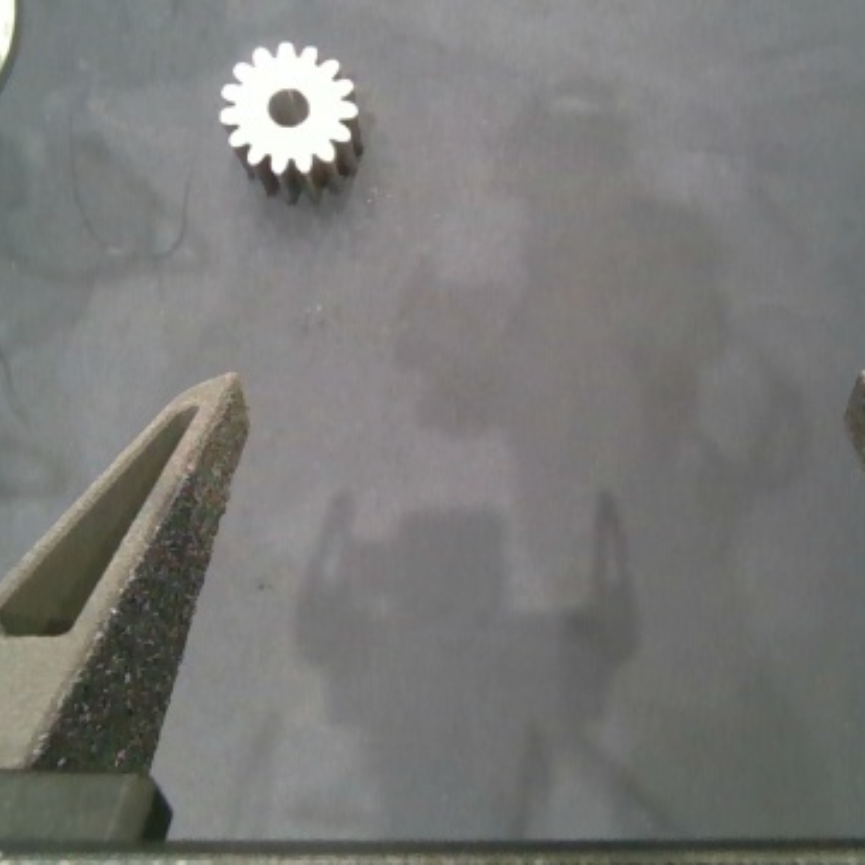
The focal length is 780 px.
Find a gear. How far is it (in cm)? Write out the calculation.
Location: (289, 116)
Edges: (228, 130), (356, 113)
Span in pixels = sqrt((356 - 228)^2 + (130 - 113)^2) = 129 px
True span ≈ 4.8 cm
Depth = focal length * true span / span in pixels = 780 * 4.8 / 129 = 29.0 cm
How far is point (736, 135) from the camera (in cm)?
32.6
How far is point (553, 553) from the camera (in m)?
0.307
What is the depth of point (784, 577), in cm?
31.1
